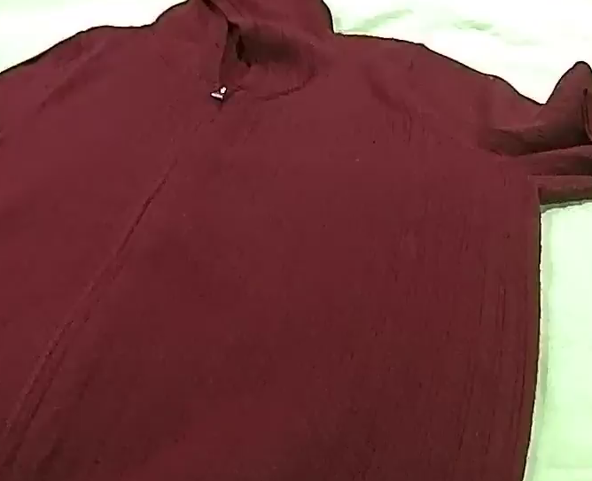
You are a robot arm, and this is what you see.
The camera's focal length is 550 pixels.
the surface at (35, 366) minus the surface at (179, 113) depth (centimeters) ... -16.3
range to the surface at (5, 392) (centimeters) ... 22.0
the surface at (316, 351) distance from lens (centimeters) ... 23.4
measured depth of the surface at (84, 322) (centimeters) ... 25.0
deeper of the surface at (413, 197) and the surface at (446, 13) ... surface at (446, 13)
